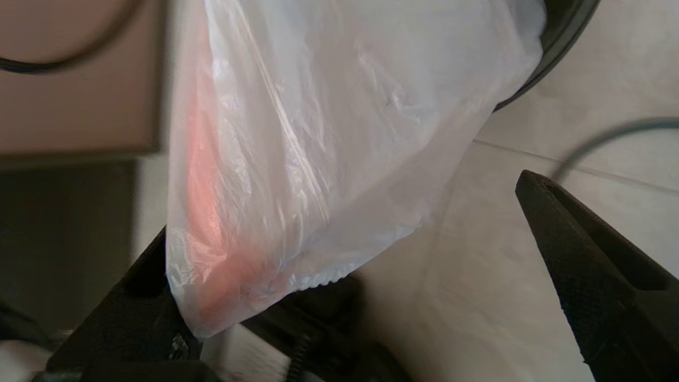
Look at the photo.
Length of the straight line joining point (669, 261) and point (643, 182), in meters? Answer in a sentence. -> Point (669, 261) and point (643, 182) sit about 0.102 m from each other.
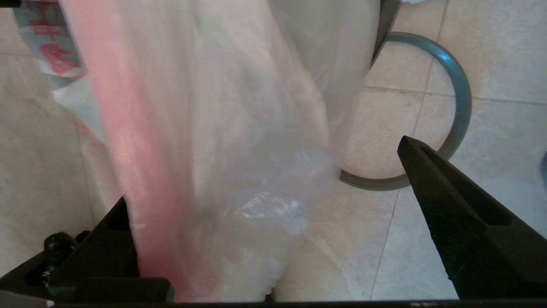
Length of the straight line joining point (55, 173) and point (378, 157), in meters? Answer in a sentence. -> Point (55, 173) and point (378, 157) sit about 0.636 m from each other.
